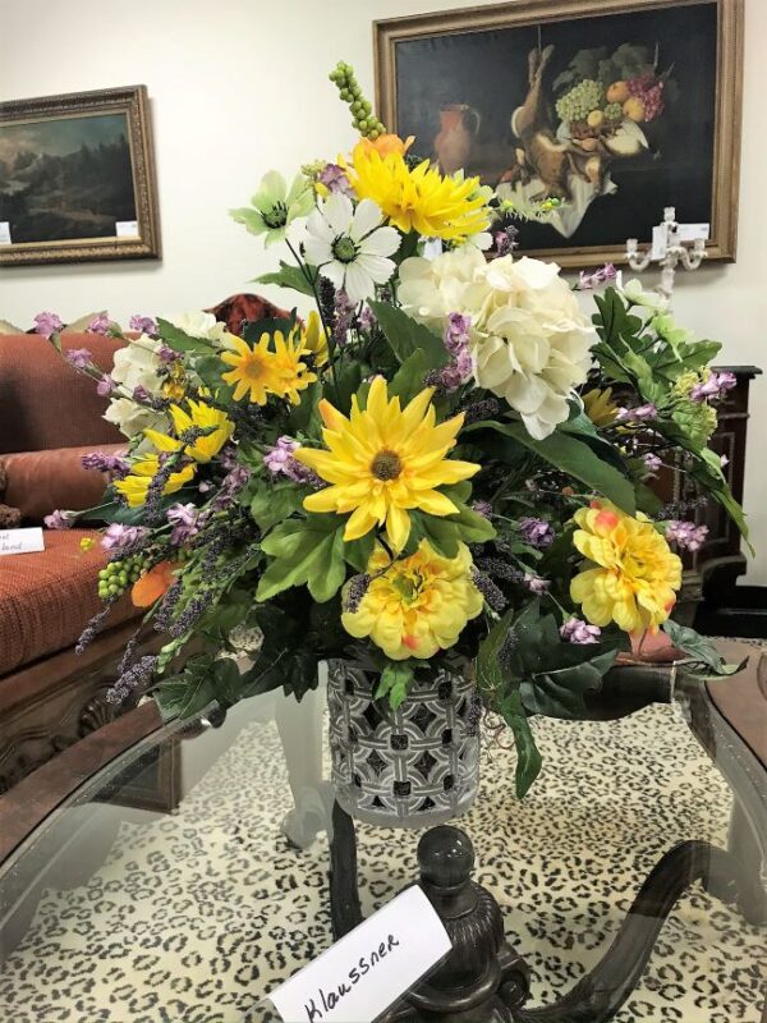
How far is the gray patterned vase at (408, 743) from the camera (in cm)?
66.7
